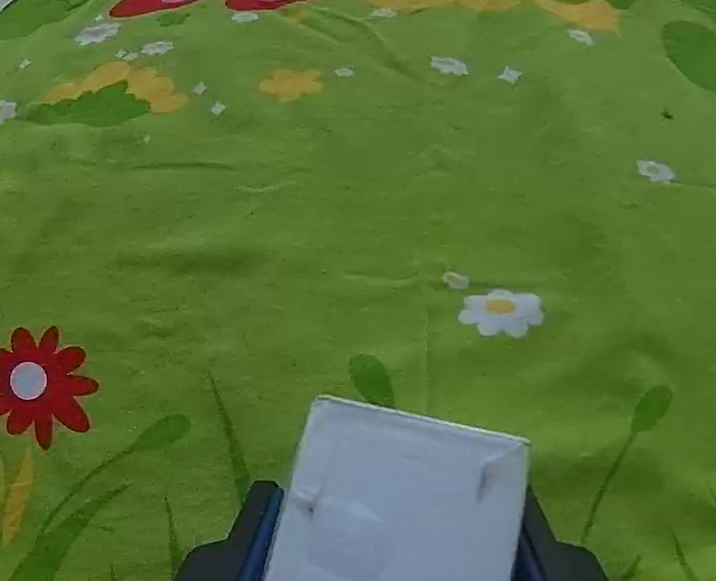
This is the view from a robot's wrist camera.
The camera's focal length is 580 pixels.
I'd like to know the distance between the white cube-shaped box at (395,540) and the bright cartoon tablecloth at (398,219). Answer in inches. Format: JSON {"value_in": 3.7}
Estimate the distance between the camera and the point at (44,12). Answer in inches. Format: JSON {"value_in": 9.2}
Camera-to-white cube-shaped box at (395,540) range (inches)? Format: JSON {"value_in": 3.5}
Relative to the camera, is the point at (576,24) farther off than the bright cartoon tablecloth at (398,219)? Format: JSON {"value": true}
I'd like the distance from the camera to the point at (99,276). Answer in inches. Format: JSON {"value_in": 6.2}
